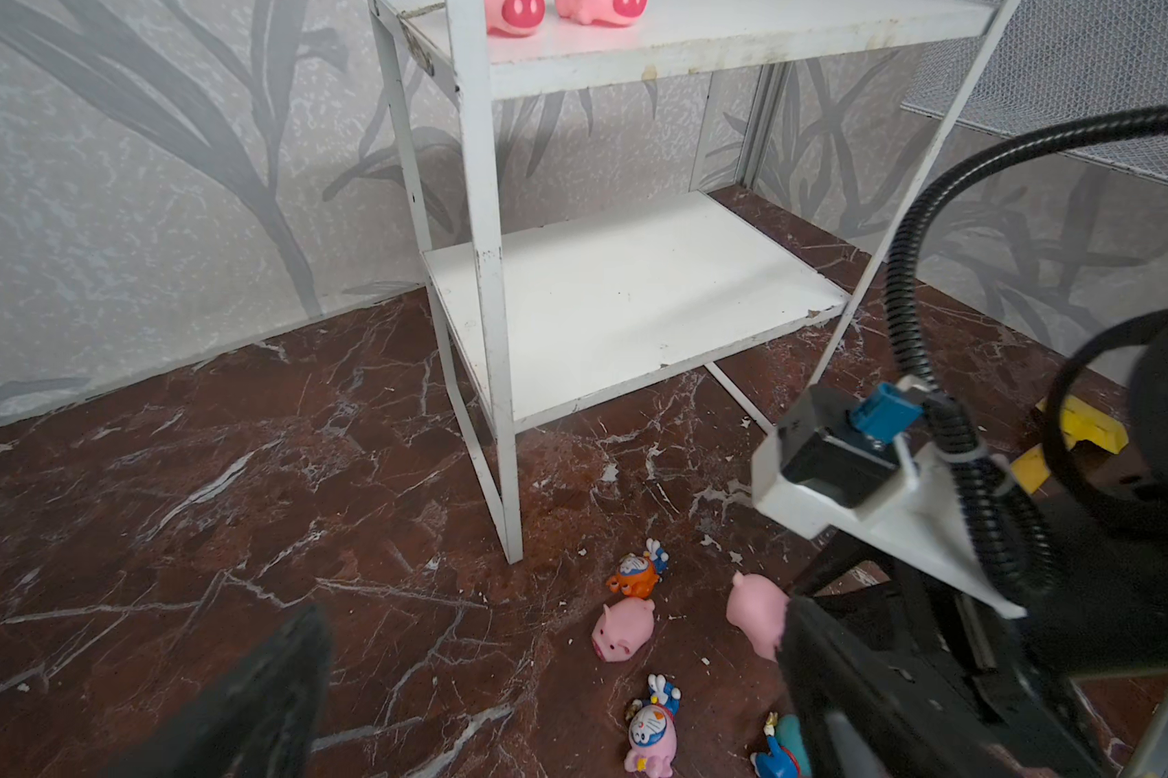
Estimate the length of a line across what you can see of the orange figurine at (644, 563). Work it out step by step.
Actual size ≈ 5.1 cm
Opposite edges: (623, 595), (659, 541)
Apparent size = √((659 − 623)² + (595 − 541)²) = 65 px
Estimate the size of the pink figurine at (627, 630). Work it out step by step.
Actual size ≈ 4.2 cm
Opposite edges: (593, 630), (653, 630)
Apparent size = 653 − 593 = 60 px
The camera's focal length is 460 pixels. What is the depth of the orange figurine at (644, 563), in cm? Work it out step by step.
Distance = focal length × actual size ÷ apparent size = 460 × 5.1 ÷ 65 = 36.1 cm
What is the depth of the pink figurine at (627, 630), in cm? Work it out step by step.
Distance = focal length × actual size ÷ apparent size = 460 × 4.2 ÷ 60 = 32.2 cm
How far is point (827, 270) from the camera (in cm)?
67.8
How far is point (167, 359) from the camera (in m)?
0.559
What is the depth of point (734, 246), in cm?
40.6
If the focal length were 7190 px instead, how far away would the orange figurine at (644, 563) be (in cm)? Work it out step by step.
Distance = focal length × actual size ÷ apparent size = 7190 × 5.1 ÷ 65 = 564.1 cm
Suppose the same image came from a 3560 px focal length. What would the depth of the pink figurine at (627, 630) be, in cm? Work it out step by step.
Distance = focal length × actual size ÷ apparent size = 3560 × 4.2 ÷ 60 = 249.2 cm
